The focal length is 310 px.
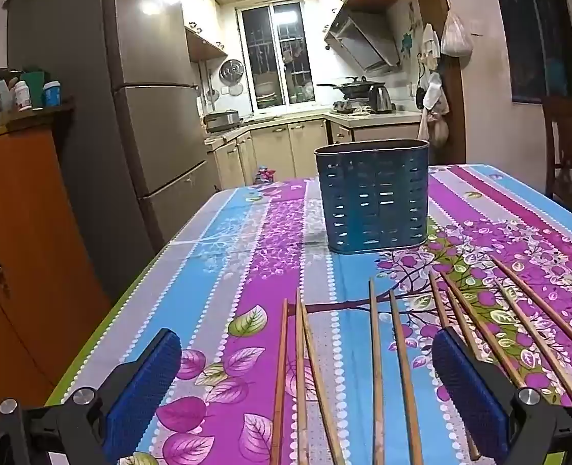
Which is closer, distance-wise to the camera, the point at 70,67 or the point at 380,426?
the point at 380,426

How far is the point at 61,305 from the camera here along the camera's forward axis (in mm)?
720

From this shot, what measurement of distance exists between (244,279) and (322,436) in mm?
251

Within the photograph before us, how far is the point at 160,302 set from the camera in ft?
1.29

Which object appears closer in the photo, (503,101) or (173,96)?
(173,96)

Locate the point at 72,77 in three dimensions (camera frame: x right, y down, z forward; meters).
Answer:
(-0.700, -0.503, 0.750)

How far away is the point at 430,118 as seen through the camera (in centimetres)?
148.4

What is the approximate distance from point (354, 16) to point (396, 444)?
252.9 centimetres

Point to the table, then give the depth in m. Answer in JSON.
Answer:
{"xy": [215, 249], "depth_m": 0.520}

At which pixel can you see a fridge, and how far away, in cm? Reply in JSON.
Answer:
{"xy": [138, 106], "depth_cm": 83.5}

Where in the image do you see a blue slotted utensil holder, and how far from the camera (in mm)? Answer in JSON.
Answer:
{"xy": [374, 196], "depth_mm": 390}

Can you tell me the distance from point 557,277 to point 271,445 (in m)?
0.37

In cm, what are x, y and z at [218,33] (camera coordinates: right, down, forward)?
(-72.4, -205.9, 272.6)

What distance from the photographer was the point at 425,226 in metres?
0.41

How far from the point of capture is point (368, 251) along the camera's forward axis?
421 mm

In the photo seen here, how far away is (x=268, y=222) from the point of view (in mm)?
585

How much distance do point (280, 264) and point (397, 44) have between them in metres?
2.28

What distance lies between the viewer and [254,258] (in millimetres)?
465

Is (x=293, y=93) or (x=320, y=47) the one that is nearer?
(x=320, y=47)

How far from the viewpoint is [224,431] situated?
20.7cm
